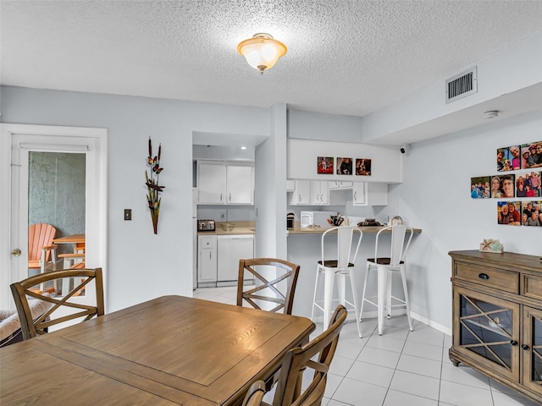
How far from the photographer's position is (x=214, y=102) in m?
3.48

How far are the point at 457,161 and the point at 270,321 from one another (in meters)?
2.75

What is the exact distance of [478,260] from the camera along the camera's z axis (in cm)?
258

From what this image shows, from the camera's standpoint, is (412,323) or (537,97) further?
(412,323)

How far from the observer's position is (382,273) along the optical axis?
3.56m

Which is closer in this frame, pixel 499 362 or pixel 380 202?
pixel 499 362

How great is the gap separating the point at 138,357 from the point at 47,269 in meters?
2.49

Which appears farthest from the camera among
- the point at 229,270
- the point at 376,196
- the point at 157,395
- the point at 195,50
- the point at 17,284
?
the point at 229,270

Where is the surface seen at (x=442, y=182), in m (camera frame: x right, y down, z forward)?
(1.83, -0.22, 3.58)

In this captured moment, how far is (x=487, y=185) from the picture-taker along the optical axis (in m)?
3.05

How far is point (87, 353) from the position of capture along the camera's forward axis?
1.29 m

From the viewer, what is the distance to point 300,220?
20.4ft

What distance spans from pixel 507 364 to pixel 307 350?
2302mm

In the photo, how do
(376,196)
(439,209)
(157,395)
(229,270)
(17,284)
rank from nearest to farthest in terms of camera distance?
(157,395), (17,284), (439,209), (376,196), (229,270)

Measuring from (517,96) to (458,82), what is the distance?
0.45 m

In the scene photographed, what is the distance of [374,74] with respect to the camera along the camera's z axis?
271 cm

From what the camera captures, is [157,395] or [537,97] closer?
[157,395]

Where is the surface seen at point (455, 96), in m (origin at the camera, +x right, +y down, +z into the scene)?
(1.44, -0.84, 2.61)

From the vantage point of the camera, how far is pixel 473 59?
2.40 meters

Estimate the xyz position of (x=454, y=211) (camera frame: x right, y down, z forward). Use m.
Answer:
(1.87, 0.08, 3.43)

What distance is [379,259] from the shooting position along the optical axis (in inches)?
148

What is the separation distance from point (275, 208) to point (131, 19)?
211cm

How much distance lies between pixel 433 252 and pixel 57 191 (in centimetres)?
389
